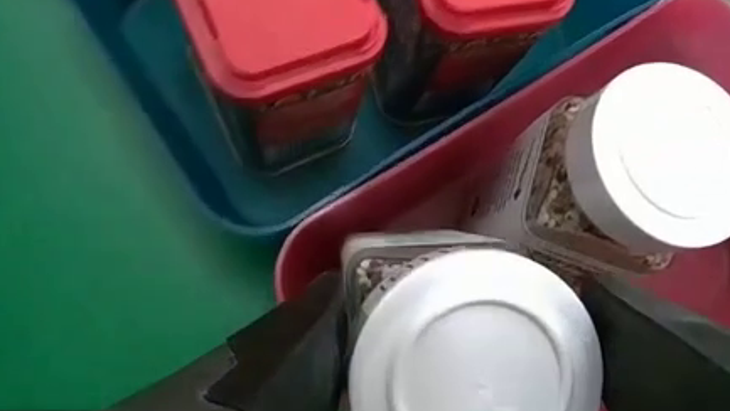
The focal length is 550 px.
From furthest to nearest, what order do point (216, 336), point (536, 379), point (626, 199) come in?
point (216, 336), point (626, 199), point (536, 379)

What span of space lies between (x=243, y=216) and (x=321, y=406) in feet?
0.444

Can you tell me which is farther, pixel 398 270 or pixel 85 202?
pixel 85 202

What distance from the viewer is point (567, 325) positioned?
0.088 metres

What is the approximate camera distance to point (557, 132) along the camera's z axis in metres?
0.140

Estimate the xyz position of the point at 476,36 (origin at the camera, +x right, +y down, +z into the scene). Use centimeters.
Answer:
(3.2, -4.8, 15.2)

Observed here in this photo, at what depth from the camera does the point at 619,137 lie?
0.117 meters

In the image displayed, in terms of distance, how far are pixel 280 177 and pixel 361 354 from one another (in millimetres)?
137

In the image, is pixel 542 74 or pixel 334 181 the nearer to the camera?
pixel 542 74

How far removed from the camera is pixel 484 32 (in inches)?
5.94

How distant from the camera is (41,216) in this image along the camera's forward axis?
0.206 metres

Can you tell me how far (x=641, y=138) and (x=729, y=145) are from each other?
0.022 m

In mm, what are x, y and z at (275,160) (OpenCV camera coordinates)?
(-30, -15, 190)

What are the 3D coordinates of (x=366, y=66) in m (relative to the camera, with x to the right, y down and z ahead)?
(0.001, -0.037, 0.147)

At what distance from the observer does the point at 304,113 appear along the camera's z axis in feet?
0.525

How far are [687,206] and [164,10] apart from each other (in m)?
0.202

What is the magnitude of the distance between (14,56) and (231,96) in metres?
0.130

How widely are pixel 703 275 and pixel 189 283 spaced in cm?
21.6

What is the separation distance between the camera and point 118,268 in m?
0.205

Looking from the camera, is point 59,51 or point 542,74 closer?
point 542,74

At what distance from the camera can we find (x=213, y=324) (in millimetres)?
205

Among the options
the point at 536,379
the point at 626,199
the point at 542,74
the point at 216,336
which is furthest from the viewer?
the point at 216,336

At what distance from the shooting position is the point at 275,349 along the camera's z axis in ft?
0.242
